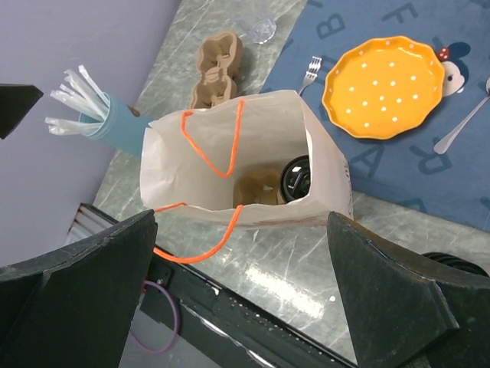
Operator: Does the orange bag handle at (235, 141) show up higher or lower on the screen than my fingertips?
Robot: Higher
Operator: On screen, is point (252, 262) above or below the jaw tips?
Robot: Below
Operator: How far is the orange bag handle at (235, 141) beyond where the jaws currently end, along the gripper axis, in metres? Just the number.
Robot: 0.179
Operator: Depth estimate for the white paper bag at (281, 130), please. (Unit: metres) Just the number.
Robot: 0.418
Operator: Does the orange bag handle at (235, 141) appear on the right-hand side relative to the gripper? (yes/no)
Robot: No
